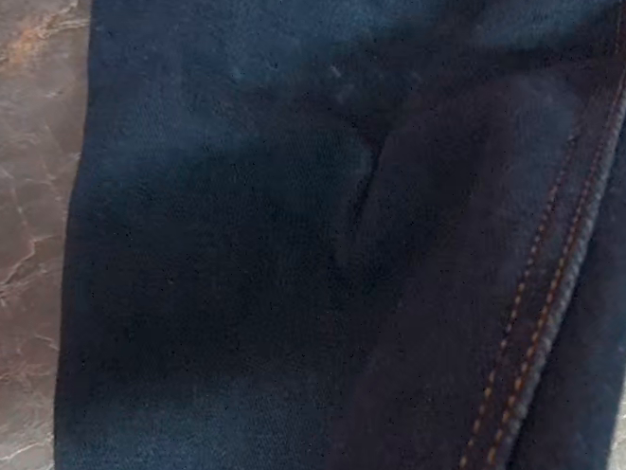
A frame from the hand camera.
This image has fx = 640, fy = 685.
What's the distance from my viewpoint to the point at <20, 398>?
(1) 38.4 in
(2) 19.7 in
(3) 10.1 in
3
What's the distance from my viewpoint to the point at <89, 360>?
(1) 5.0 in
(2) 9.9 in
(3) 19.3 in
2
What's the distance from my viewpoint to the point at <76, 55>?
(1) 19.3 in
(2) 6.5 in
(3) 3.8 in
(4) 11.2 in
4
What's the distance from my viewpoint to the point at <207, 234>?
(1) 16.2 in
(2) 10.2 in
2
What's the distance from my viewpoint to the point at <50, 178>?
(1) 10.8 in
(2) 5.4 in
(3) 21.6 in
1
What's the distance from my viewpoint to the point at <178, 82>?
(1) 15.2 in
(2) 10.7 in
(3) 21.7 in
2
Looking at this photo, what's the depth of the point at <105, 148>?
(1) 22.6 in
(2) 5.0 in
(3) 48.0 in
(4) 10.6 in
4
